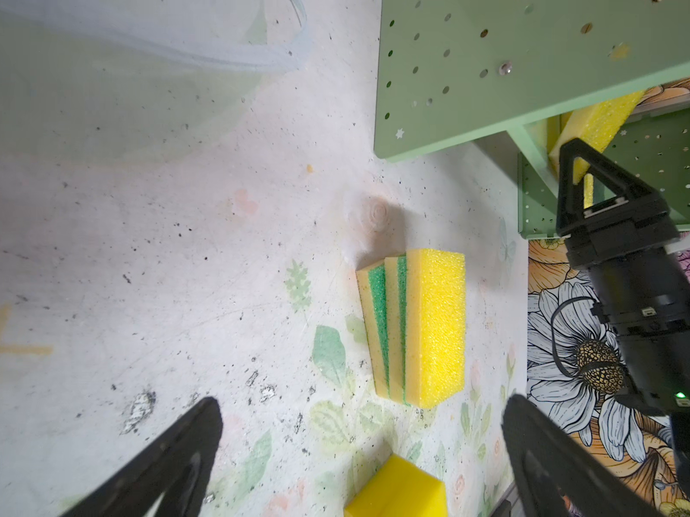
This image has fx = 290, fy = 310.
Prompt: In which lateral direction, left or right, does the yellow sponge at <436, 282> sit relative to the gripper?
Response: right

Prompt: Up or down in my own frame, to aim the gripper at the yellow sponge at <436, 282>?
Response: down

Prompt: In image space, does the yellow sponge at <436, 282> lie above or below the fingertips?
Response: above

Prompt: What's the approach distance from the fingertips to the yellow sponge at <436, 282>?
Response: approximately 0.139 metres

